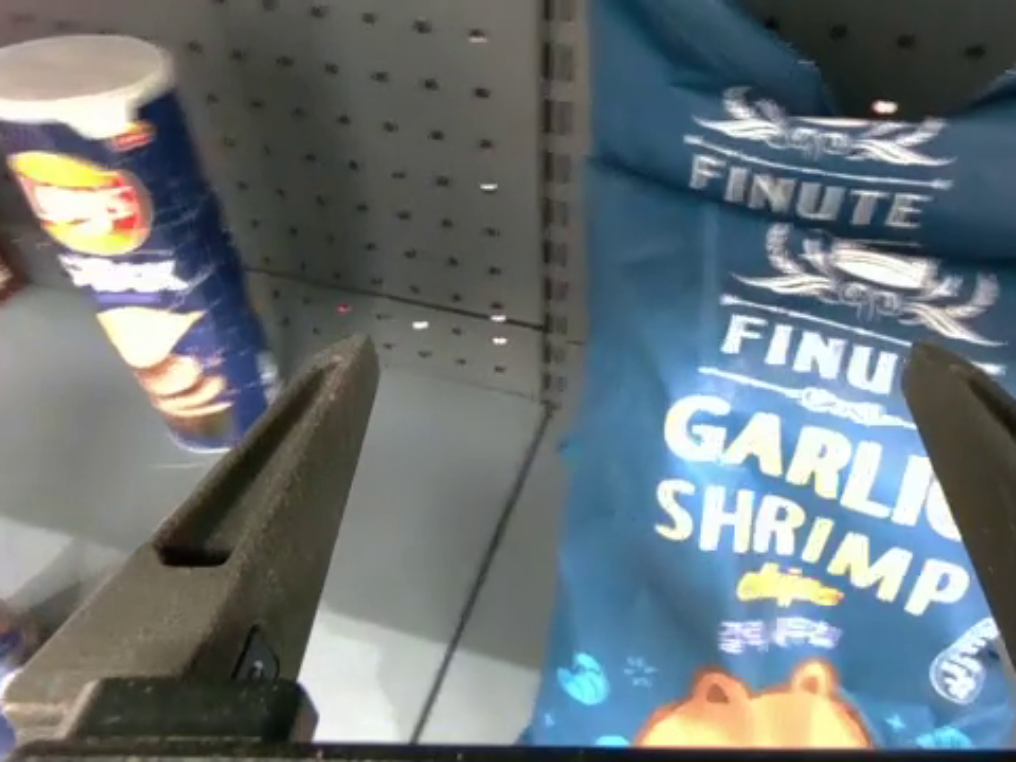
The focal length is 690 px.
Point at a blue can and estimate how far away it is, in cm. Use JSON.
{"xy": [70, 94], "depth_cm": 27.1}
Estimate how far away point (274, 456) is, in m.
0.09
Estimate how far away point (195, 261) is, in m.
0.33
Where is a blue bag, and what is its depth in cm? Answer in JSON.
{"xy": [718, 123], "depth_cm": 22.5}
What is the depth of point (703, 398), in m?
0.22
